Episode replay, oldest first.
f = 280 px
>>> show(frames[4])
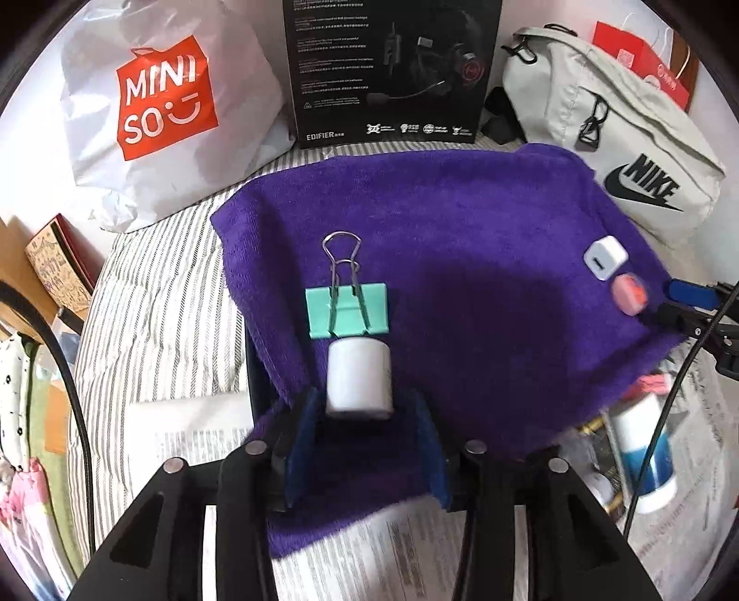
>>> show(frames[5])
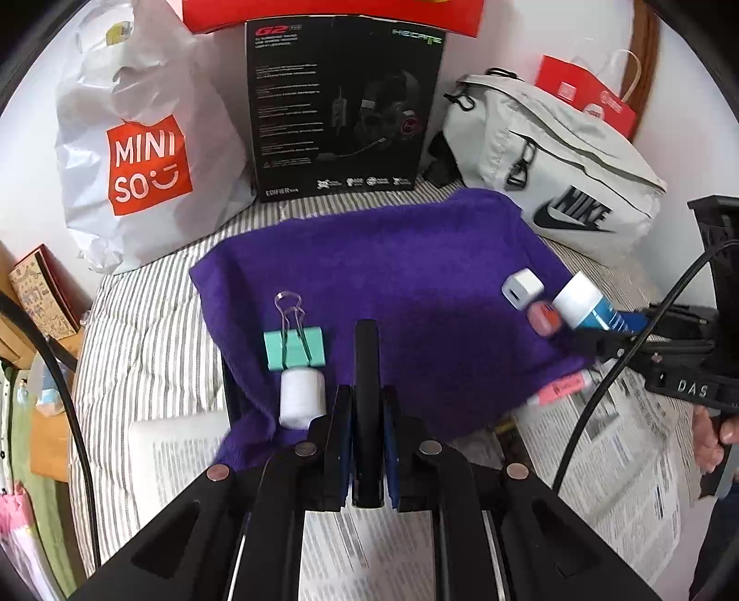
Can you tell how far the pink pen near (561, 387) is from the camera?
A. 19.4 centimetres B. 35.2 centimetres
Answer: A. 19.4 centimetres
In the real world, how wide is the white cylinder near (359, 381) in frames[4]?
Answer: 2.8 centimetres.
